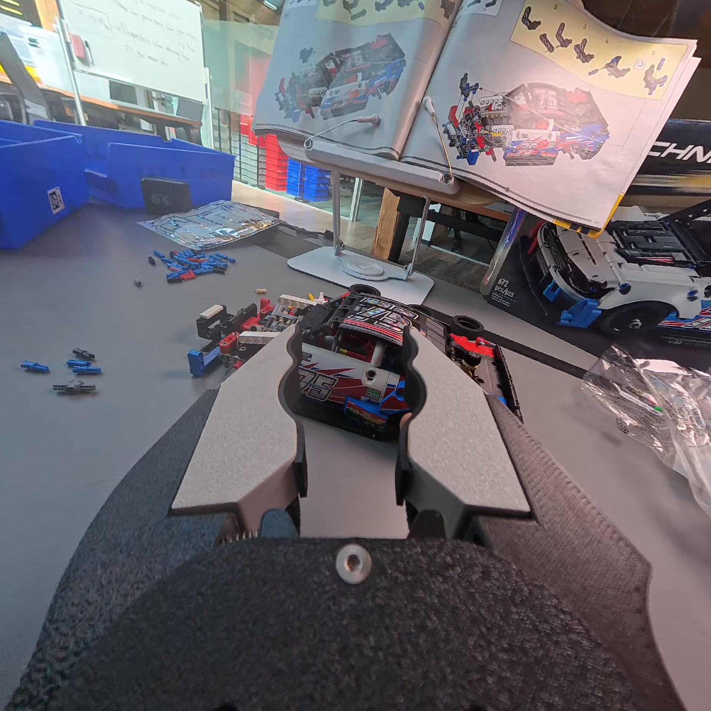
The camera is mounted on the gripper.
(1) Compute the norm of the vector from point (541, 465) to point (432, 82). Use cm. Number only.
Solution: 44.3
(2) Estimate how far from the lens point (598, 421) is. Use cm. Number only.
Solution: 29.4
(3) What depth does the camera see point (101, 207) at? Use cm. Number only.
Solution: 53.4
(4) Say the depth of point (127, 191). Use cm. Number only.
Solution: 54.1
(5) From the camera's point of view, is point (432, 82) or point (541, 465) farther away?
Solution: point (432, 82)
